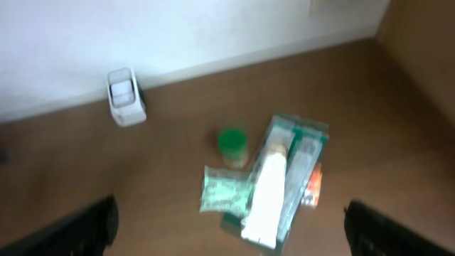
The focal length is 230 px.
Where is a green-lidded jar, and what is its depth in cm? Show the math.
Pixel: (232, 141)
Opposite edges: (218, 149), (247, 147)
Size in pixels = √((247 - 218)² + (149 - 147)²) = 29 px
Real size ≈ 6.4 cm
Depth = focal length · real size / size in pixels = 230 · 6.4 / 29 = 50.8 cm
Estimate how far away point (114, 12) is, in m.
0.57
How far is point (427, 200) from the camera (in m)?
0.47
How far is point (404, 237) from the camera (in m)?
0.06
